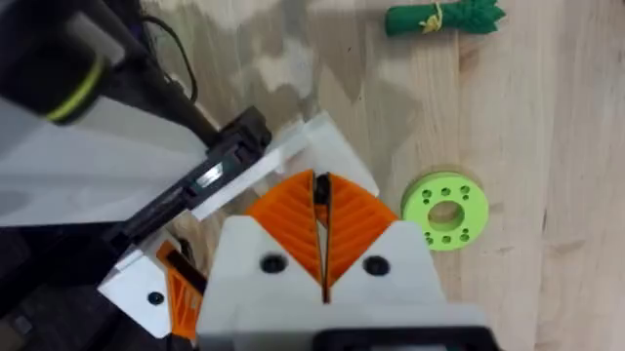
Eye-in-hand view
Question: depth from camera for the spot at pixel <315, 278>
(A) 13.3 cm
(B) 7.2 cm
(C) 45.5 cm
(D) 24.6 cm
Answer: (A)

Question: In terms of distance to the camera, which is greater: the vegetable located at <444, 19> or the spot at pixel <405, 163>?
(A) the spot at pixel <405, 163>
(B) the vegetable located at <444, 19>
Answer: (A)

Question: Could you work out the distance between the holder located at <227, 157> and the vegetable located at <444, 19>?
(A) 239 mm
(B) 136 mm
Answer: (A)

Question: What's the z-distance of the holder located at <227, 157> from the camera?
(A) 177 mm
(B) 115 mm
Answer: (A)

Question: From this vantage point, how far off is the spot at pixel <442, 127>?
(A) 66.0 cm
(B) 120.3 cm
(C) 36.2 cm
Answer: (C)

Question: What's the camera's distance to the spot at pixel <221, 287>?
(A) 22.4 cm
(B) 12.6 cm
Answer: (B)

